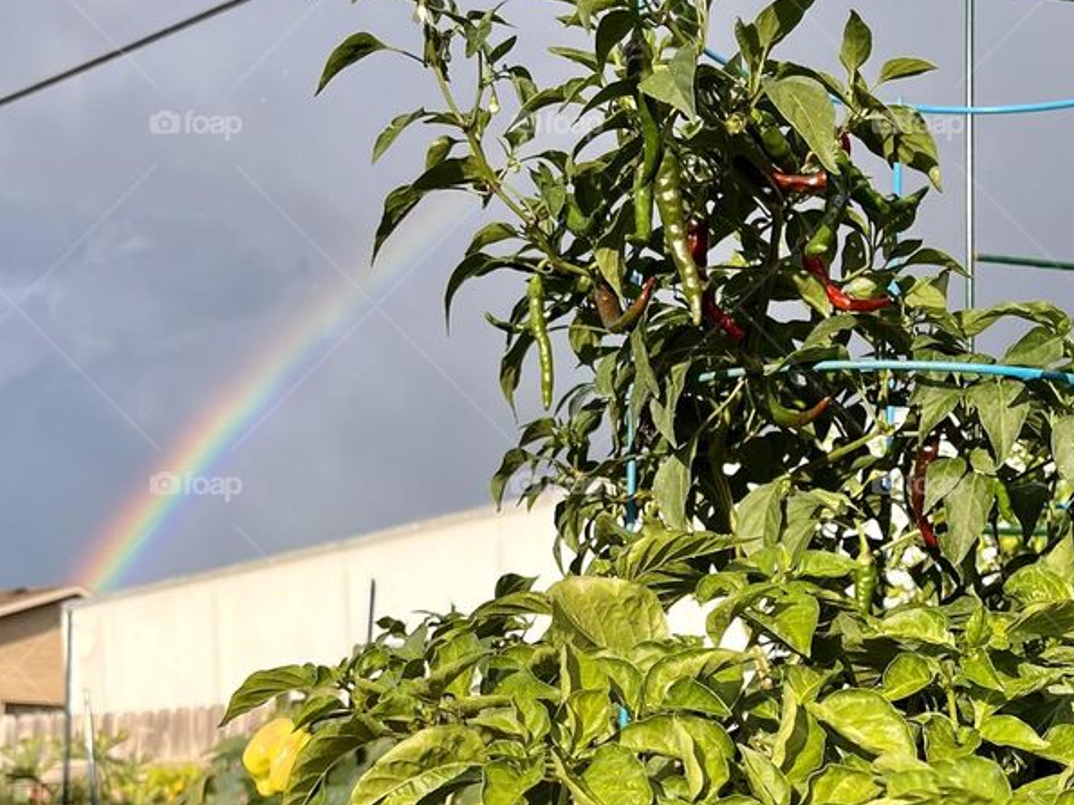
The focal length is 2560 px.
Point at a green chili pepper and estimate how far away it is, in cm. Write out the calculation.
Location: (677, 228)
Edge pixels: (663, 145), (695, 316)
Size in the image = √((695 - 663)² + (316 - 145)²) = 174 px
Real size ≈ 7.5 cm
Depth = focal length · real size / size in the image = 2560 · 7.5 / 174 = 110.3 cm
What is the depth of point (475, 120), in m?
1.14
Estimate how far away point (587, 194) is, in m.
1.15
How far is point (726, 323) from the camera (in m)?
1.14
